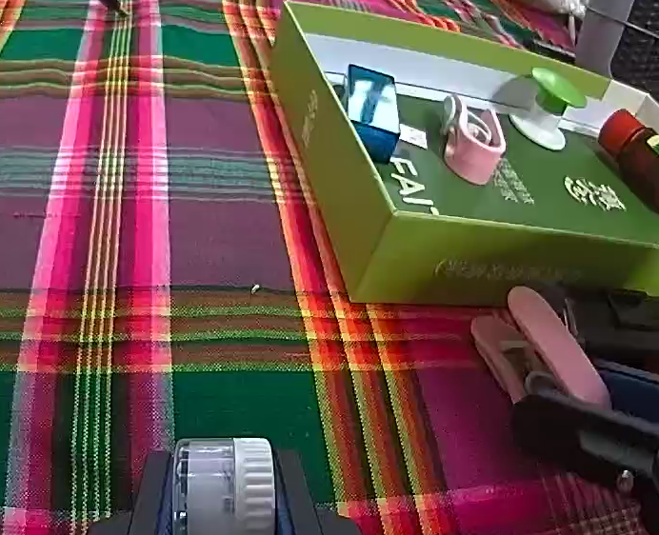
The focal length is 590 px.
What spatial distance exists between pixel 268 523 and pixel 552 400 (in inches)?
3.06

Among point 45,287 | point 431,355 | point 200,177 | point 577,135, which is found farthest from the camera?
point 577,135

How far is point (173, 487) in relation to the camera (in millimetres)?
102

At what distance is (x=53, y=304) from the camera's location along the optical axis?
14.3cm

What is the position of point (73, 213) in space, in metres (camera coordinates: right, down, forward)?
(-0.078, -0.018, 0.169)

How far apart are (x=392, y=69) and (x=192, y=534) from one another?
23.6 cm

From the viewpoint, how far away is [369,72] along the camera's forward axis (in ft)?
0.819

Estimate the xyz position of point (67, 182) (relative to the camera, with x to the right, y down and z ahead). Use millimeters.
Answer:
(-85, -29, 177)

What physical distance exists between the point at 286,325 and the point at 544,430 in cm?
7.5

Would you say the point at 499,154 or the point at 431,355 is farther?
the point at 499,154

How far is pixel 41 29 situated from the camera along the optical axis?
0.248 meters

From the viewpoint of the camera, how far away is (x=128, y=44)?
0.249m

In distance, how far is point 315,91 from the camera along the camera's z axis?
7.89 inches

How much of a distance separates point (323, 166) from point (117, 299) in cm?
8.2

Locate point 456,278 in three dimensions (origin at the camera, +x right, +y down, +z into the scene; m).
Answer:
(0.038, 0.003, 0.174)

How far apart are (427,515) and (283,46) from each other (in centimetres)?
18.9

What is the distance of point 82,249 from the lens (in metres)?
0.159

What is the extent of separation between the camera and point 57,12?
0.870 feet

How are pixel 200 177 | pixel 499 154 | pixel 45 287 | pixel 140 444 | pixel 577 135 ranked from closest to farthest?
1. pixel 140 444
2. pixel 45 287
3. pixel 200 177
4. pixel 499 154
5. pixel 577 135

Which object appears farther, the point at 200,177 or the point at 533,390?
the point at 200,177

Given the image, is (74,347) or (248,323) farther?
(248,323)

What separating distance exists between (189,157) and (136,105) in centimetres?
3.9

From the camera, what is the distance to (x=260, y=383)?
0.477 ft
